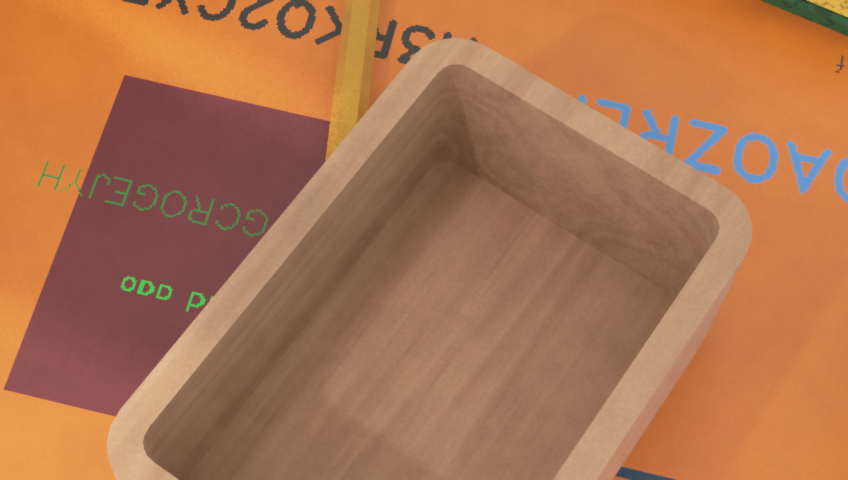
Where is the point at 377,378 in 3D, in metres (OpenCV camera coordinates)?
(-0.010, 0.031, 0.356)

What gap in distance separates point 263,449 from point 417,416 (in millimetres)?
34

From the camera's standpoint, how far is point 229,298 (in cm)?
31.7

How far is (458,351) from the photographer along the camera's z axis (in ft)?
1.179

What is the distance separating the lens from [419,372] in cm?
35.7

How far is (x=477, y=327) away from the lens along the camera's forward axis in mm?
362

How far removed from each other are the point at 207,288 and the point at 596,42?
0.379 feet

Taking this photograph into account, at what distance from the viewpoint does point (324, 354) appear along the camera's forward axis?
1.174 ft

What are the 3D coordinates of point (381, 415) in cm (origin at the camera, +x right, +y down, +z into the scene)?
(-0.9, 3.8, 35.2)

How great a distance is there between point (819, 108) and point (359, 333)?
0.128 meters

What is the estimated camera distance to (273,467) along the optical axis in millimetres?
346

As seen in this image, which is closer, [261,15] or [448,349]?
[448,349]

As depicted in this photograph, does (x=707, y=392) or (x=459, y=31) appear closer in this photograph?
(x=707, y=392)

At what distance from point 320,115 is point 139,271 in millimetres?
58

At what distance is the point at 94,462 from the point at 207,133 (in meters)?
0.085

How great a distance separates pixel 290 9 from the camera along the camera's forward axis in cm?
40.3

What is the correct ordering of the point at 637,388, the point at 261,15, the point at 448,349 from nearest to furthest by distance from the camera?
the point at 637,388
the point at 448,349
the point at 261,15

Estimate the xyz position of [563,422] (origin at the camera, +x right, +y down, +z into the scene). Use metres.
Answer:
(0.031, 0.040, 0.353)

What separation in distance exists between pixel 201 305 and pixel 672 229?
10.7 cm

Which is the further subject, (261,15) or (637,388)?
(261,15)

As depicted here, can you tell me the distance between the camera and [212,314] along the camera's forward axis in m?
0.315

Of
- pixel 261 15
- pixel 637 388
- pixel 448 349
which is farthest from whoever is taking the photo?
pixel 261 15

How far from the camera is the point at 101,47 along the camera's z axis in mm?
395
